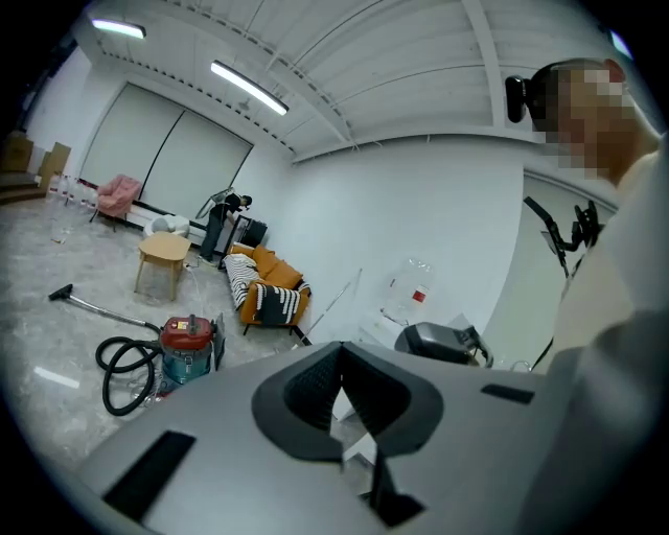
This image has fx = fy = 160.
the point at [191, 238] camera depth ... 2.63 meters.
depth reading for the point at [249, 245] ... 2.90 meters.
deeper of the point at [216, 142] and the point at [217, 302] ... The point at [216, 142].
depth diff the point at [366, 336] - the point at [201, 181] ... -1.49 meters.
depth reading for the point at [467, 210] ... 1.00 meters.
